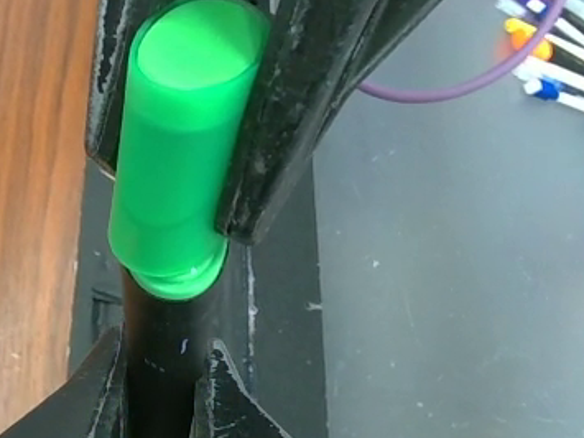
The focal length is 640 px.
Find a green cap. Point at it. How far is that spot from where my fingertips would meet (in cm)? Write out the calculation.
Where the fingertips would meet: at (165, 347), depth ≈ 14.8 cm
Green cap: at (196, 53), depth ≈ 7.3 cm
Ahead = object depth − fingertip depth = 7.3 − 14.8 = -7.5 cm
Right of the fingertips ≈ 0.8 cm
Down from the fingertips ≈ -4.6 cm
Total distance = √(ahead² + right² + down²) = √((-7.5)² + 0.8² + (-4.6)²) = 8.8 cm
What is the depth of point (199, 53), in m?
0.073
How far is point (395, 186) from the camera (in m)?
0.452
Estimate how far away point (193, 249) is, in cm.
9.0
